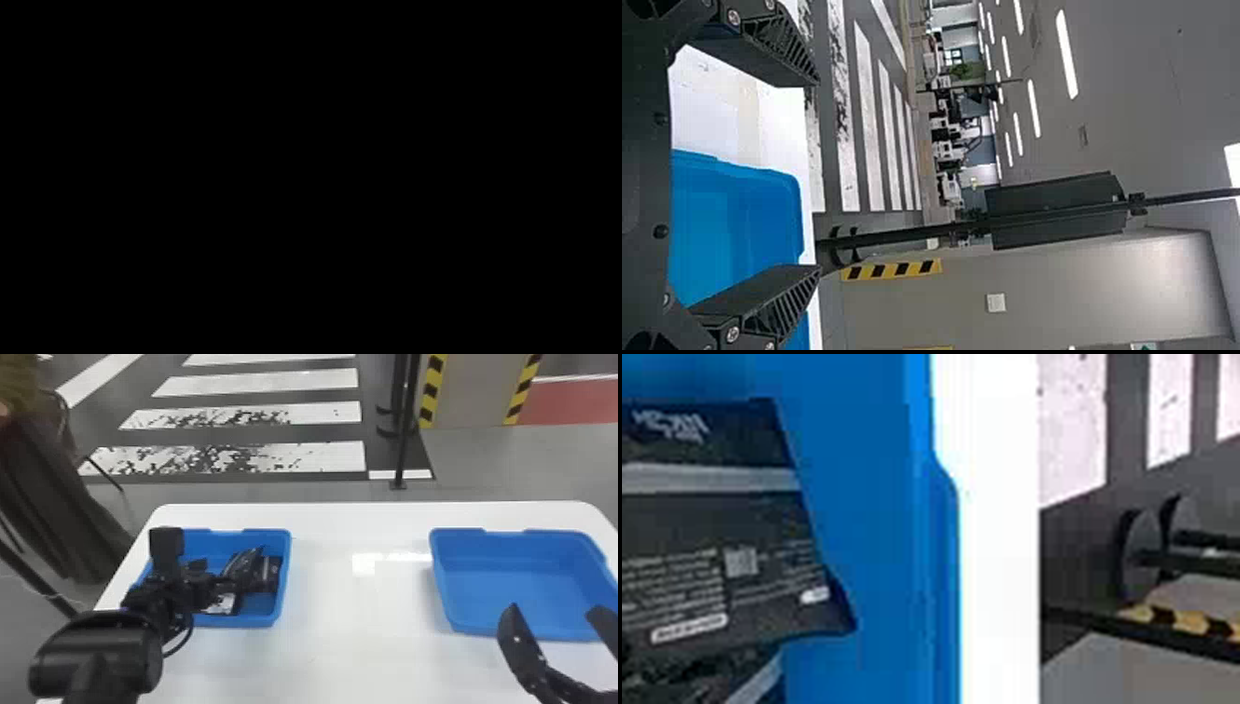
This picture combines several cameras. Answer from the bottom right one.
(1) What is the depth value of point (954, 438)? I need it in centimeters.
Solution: 37.0 centimeters
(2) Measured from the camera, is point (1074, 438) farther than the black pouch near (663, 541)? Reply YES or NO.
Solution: YES
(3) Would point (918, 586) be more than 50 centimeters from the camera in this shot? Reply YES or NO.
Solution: NO
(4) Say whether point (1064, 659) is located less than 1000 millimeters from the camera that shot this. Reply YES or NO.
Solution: NO
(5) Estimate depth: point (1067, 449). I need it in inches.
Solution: 78.7 inches
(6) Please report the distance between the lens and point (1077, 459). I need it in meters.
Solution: 2.053 meters
